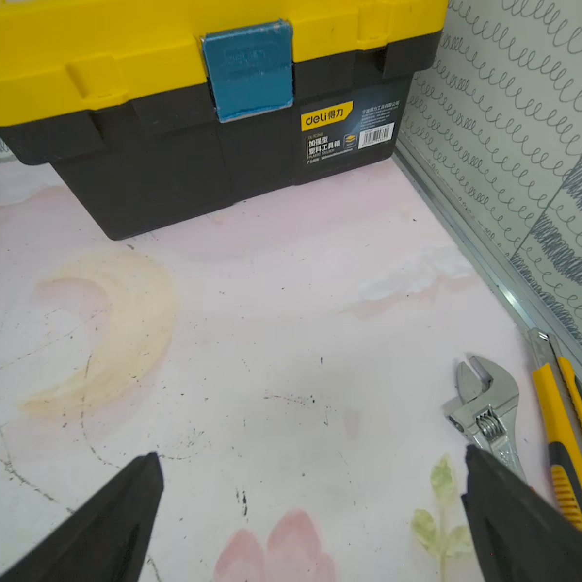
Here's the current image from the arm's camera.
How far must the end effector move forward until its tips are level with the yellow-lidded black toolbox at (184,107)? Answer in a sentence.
In the pointing direction, the distance still to close between the jaws and the yellow-lidded black toolbox at (184,107) is 211 mm.
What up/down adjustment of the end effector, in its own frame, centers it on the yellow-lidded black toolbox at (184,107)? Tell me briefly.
Move 89 mm up.
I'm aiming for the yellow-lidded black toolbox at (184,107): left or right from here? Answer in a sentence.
From the hand's current position, the yellow-lidded black toolbox at (184,107) is to the left.
